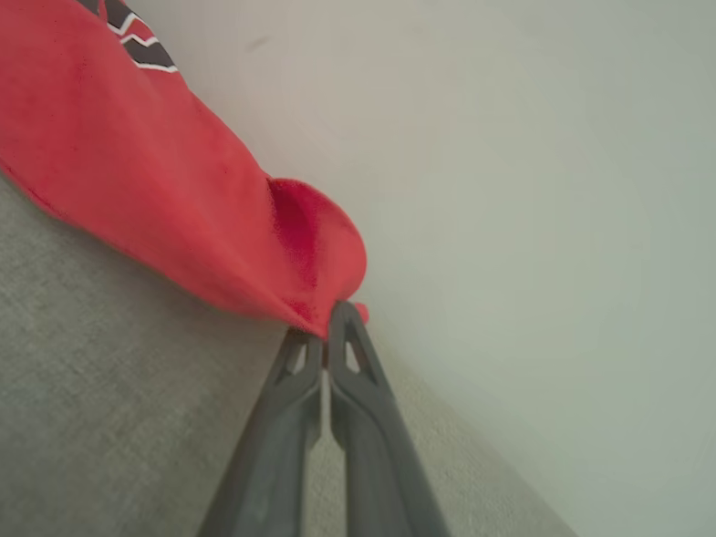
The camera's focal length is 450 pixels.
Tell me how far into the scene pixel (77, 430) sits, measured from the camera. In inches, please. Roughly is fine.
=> 4 in
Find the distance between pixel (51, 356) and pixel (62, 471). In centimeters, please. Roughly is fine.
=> 3 cm
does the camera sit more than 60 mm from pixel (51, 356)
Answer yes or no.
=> yes
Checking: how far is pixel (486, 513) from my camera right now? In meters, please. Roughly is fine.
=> 0.18 m
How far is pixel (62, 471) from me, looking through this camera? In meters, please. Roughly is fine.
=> 0.08 m
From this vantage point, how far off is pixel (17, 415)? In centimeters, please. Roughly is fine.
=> 9 cm
